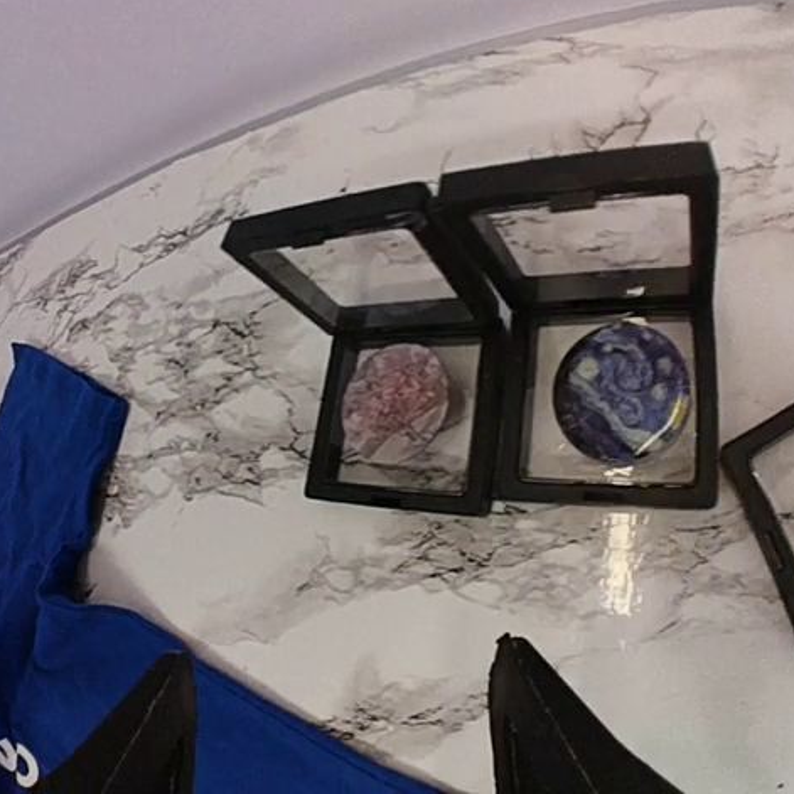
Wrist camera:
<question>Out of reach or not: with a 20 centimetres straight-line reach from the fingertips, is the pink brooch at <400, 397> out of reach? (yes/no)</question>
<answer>no</answer>
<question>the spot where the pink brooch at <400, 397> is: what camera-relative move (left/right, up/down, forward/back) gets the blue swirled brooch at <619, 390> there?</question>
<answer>left: 6.4 centimetres, down: 0.3 centimetres and forward: 4.0 centimetres</answer>
